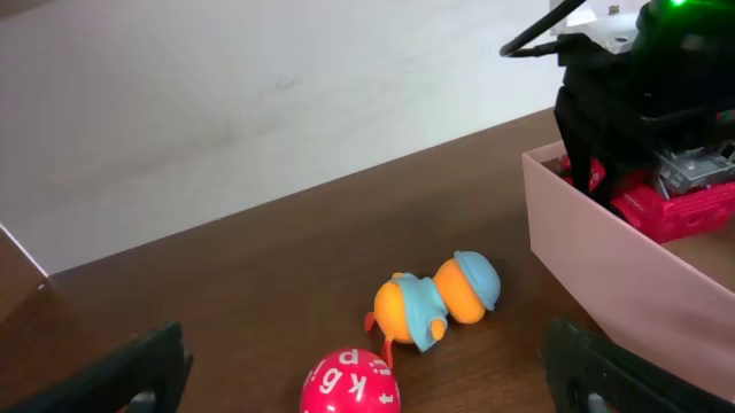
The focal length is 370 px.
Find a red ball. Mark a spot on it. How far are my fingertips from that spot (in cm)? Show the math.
Where the fingertips would meet: pixel (365, 339), depth ≈ 9.5 cm
Red ball: pixel (350, 386), depth ≈ 21.2 cm
Ahead = object depth - fingertip depth = 21.2 - 9.5 = 11.7 cm
Right of the fingertips ≈ -1.0 cm
Down from the fingertips ≈ 6.8 cm
Straight-line distance = √(ahead² + right² + down²) = √(11.7² + (-1.0)² + 6.8²) = 13.6 cm
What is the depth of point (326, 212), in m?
0.537
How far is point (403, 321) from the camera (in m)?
0.275
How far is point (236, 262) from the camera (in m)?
0.492
